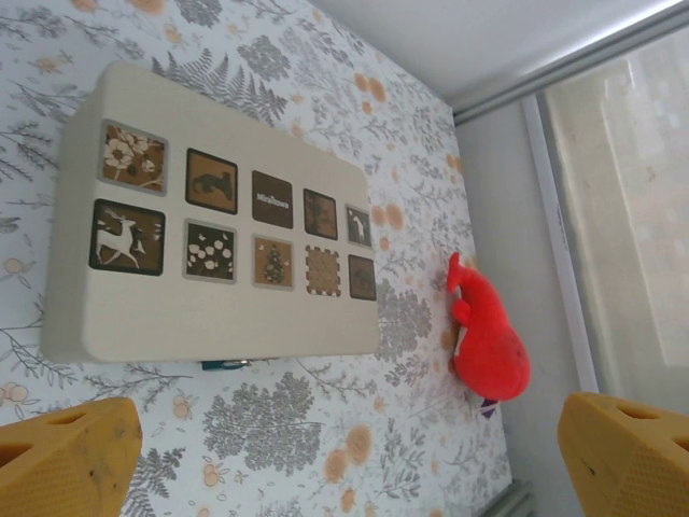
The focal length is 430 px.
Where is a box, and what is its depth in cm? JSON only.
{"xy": [215, 280], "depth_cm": 27.1}
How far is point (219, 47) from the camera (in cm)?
42.5
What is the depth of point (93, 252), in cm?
22.0
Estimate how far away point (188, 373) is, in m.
0.33
